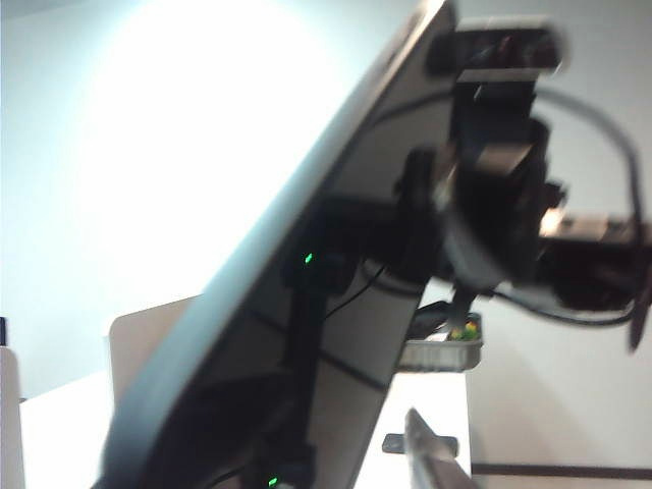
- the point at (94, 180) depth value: 2.27m
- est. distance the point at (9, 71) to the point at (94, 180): 0.77m
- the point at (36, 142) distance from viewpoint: 2.35m
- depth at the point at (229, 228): 2.11m
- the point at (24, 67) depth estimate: 2.35m
